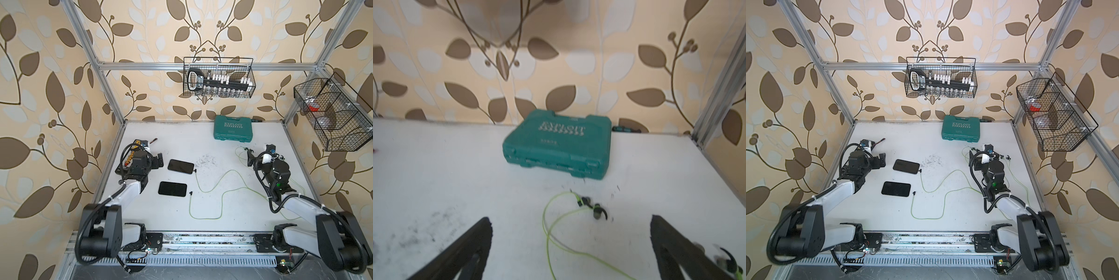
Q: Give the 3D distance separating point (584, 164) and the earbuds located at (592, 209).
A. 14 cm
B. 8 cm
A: B
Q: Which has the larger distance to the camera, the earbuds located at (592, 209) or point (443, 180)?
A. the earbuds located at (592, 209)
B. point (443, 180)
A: B
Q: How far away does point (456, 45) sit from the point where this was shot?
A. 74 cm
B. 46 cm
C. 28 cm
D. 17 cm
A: B
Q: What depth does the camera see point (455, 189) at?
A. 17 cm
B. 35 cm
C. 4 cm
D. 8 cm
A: B
